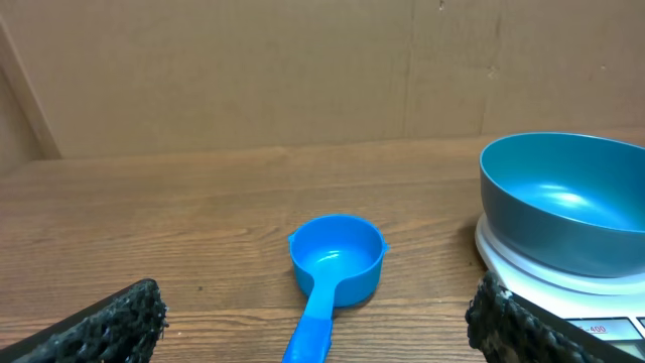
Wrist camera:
What would it take, sideways and vertically, for the arm to point at the scale @ (599, 303)?
a) left by 218 mm and down by 126 mm b) right by 218 mm and down by 126 mm c) left by 218 mm and up by 126 mm d) right by 218 mm and up by 126 mm
b
Relative to where the hand is now, is the small blue scoop @ (339, 247) left or right?
a) right b) left
a
How should I move, left or right, to get my gripper in line with the deep round blue bowl @ (562, 179)?
a) right b) left
a
From the fingertips, how far forward (along the gripper axis) is the deep round blue bowl @ (562, 179)?
a) 244 mm b) 161 mm
a
Ignoring left-right and up-down, how far ahead of the fingers along the tool axis is the scale @ (599, 303)?
a) 229 mm b) 31 mm c) 61 mm d) 118 mm
d
